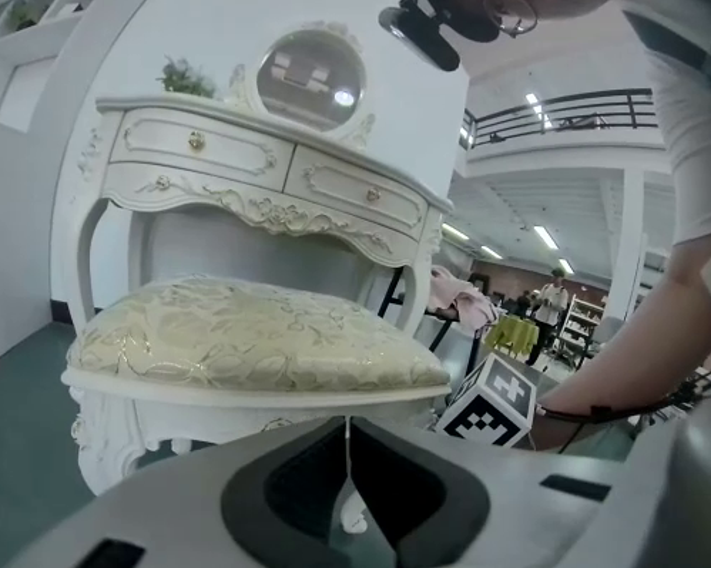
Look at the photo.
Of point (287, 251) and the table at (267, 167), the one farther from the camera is point (287, 251).
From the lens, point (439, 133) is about 1.07 meters away.
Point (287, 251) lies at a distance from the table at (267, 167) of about 0.45 meters.
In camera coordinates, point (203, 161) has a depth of 0.37 meters.
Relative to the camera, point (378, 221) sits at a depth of 0.55 meters.
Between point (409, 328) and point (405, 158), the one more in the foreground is point (409, 328).
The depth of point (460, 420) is 0.18 meters.
